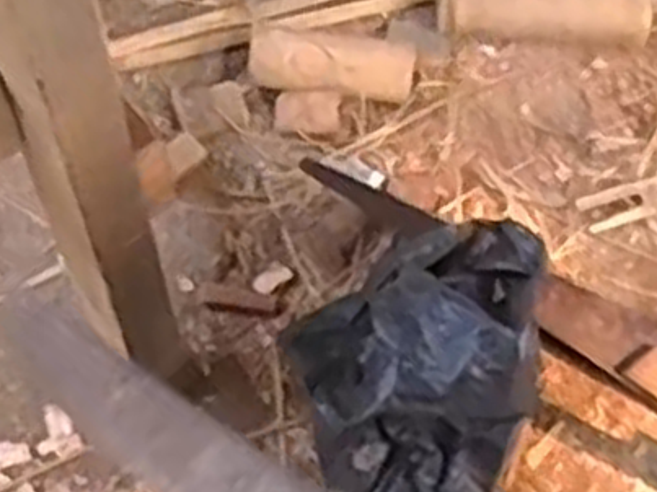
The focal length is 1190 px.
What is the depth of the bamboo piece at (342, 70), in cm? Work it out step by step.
Opposite edges: (248, 54), (414, 73)
Physical span: about 14.1 cm
Span in pixels = sqrt((414 - 248)^2 + (73 - 54)^2) = 167 px
Depth = focal length * physical span / span in pixels = 1190 * 14.1 / 167 = 100.5 cm
